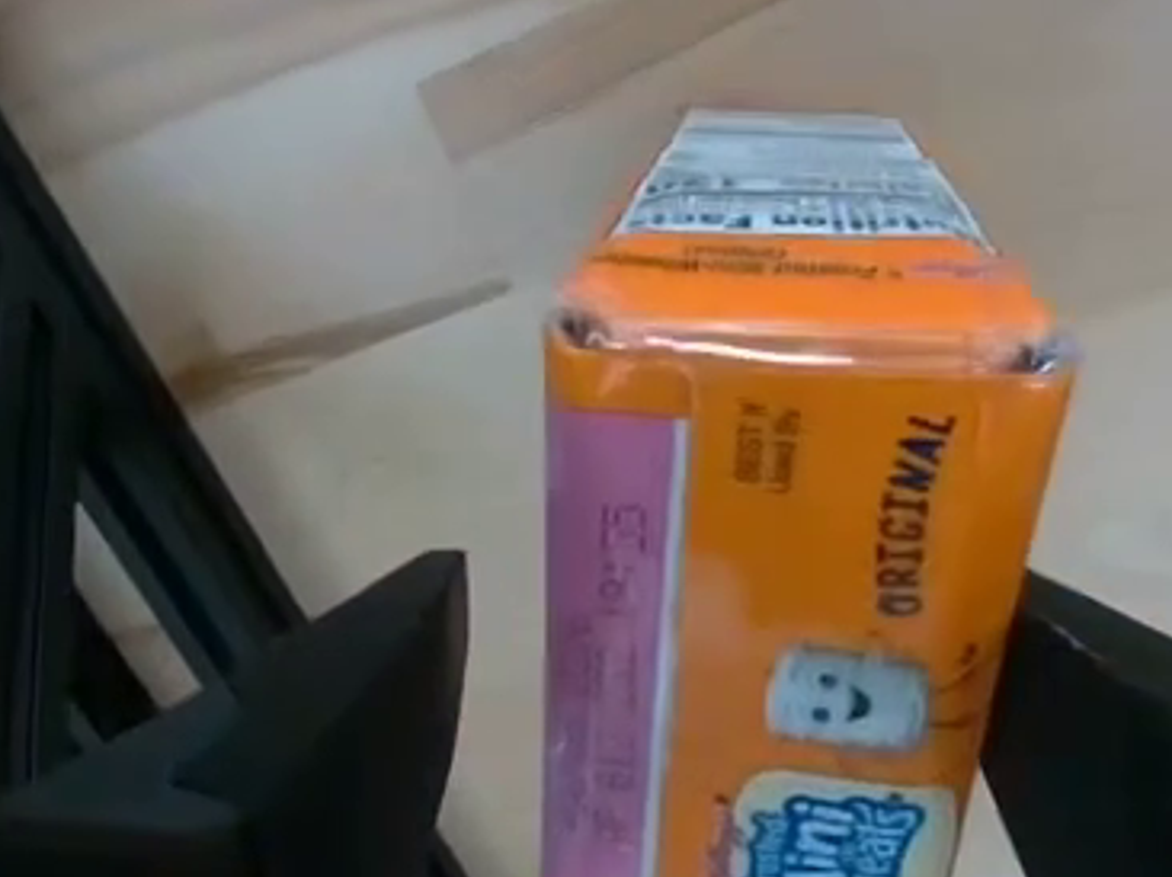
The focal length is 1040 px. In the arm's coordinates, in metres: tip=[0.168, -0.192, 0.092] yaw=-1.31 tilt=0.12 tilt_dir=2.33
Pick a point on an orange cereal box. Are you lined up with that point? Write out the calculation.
Orange cereal box: pixel (798, 574)
Spot straight below the gripper: (724, 603)
Error right in the picture ≈ 0.007 m
Error up in the picture ≈ 0.013 m
Picture right, in the arm's axes = (cos(yaw), sin(yaw)) = (cos(-1.31), sin(-1.31)) = (0.258, -0.966)
Picture up, in the arm's axes = (-sin(yaw), cos(yaw)) = (0.966, 0.258)
Move = error right * picture right + error up * picture up = 0.007 * (0.258, -0.966) + 0.013 * (0.966, 0.258) = (0.014, -0.003) m
New position = tip + move = (0.168, -0.192) + (0.014, -0.003) = (0.182, -0.195) m
Length of the move = sqrt(0.014^2 + (-0.003)^2) = 0.014 m
Lined up (within 0.02 m)? 0.014 < 0.02, so yes
